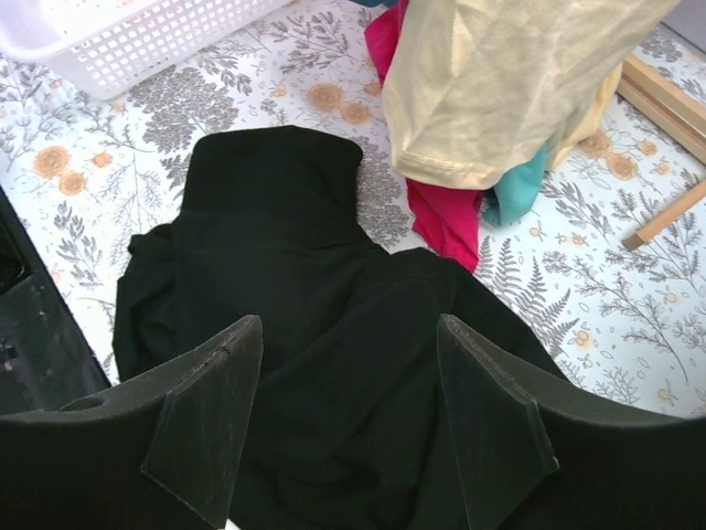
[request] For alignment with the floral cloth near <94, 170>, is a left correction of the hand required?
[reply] yes
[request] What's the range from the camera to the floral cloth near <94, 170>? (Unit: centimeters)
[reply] 45.7 cm
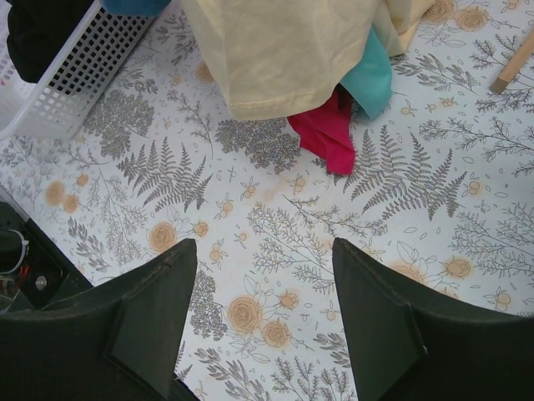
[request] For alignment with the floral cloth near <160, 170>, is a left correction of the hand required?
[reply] yes
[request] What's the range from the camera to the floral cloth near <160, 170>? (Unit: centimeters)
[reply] 44.7 cm
